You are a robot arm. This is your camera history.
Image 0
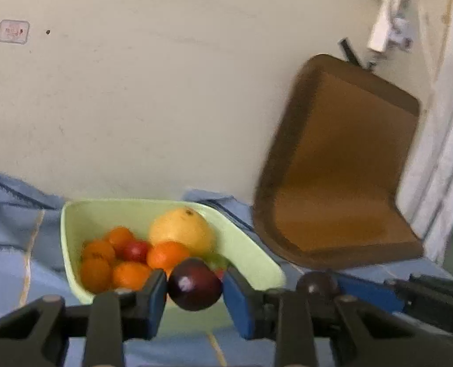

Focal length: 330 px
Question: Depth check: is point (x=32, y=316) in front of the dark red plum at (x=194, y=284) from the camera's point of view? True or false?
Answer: true

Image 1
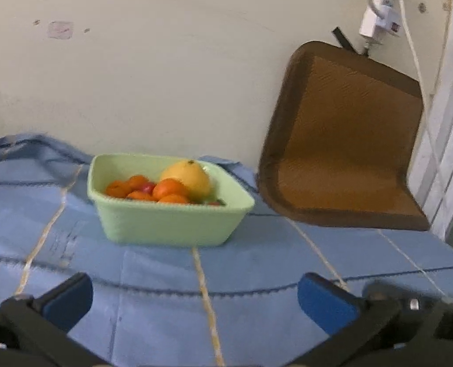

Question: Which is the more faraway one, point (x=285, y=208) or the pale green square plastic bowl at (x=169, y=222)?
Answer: point (x=285, y=208)

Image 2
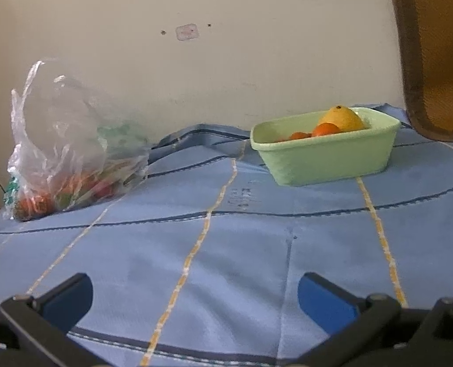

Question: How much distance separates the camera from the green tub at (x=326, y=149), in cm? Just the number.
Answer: 32

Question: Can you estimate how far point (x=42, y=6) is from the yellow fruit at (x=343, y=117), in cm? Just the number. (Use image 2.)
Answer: 55

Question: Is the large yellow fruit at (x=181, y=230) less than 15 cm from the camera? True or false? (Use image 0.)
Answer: false

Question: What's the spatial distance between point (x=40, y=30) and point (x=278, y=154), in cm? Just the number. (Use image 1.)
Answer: 42

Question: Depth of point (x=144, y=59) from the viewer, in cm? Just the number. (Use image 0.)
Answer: 34

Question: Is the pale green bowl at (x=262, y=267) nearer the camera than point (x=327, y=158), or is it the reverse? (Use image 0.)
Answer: pale green bowl at (x=262, y=267)

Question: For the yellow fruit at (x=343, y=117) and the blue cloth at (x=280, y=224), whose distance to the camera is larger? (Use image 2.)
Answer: yellow fruit

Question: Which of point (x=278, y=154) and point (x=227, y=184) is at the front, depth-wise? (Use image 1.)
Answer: point (x=227, y=184)

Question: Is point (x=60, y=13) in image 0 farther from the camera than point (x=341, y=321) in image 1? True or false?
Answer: true

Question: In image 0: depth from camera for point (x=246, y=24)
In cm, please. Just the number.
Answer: 37

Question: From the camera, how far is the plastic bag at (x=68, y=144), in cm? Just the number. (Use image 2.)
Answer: 43

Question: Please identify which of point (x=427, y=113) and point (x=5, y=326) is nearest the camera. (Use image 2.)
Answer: point (x=5, y=326)

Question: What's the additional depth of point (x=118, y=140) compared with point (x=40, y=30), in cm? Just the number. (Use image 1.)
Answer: 11

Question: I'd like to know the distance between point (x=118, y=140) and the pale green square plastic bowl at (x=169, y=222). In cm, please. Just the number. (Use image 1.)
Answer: 23

